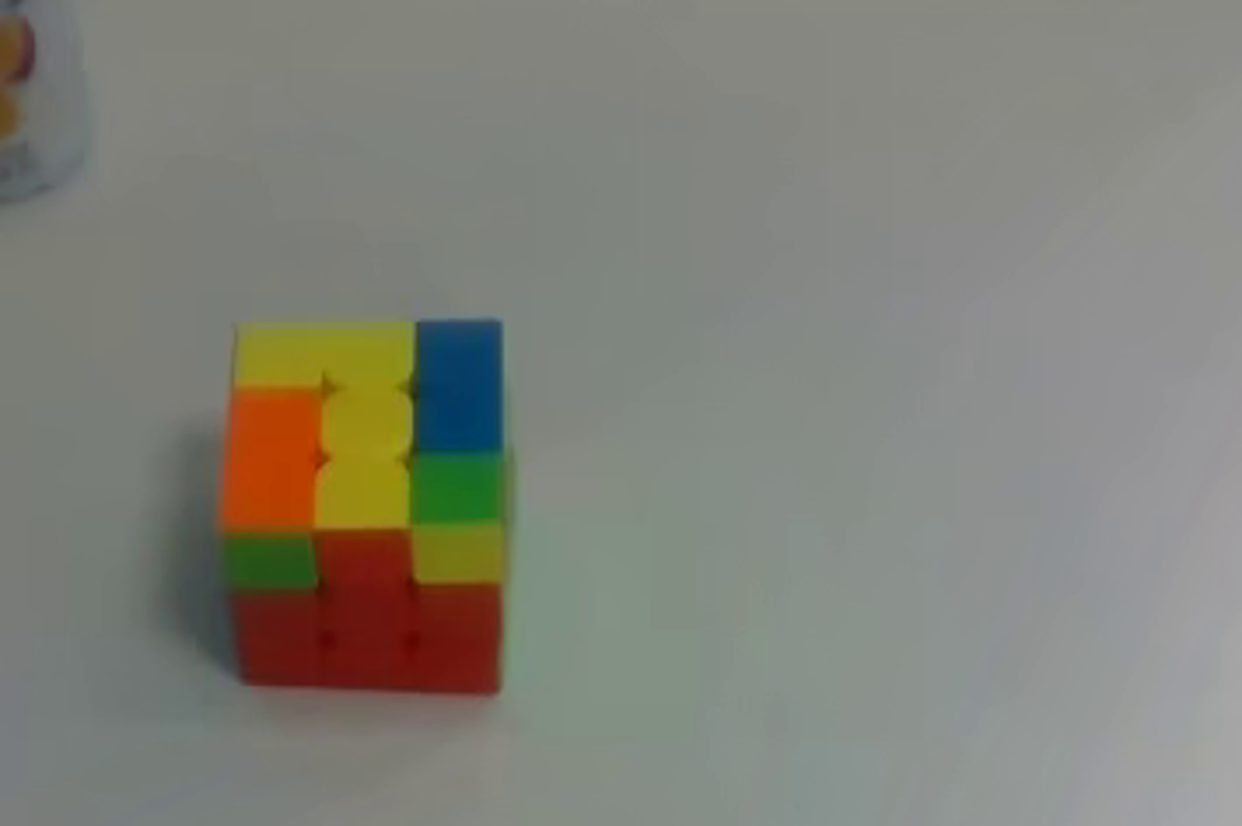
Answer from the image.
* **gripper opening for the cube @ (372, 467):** 2.2 in
